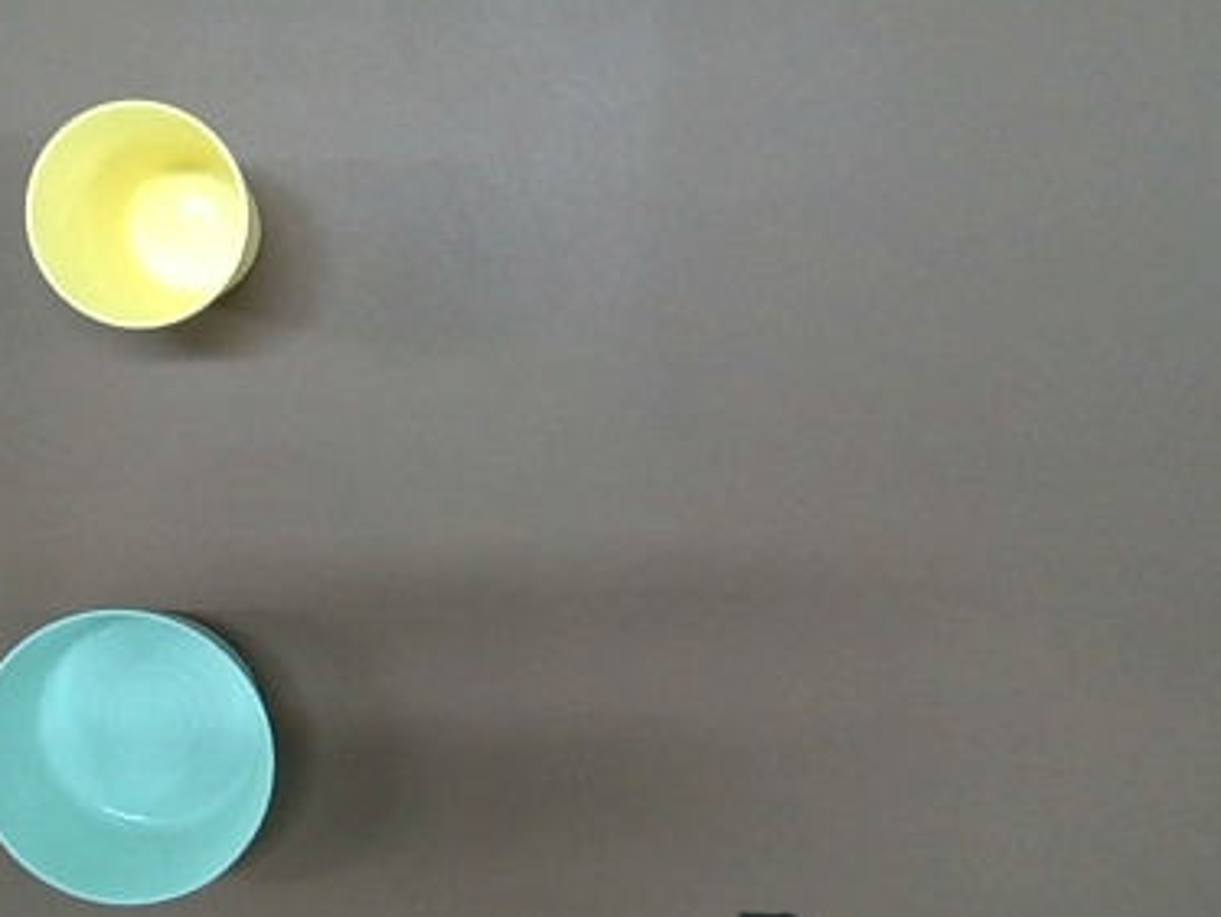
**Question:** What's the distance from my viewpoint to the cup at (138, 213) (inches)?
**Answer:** 19.8 inches or so.

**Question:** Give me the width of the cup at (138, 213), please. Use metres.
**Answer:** 0.082 metres or so.

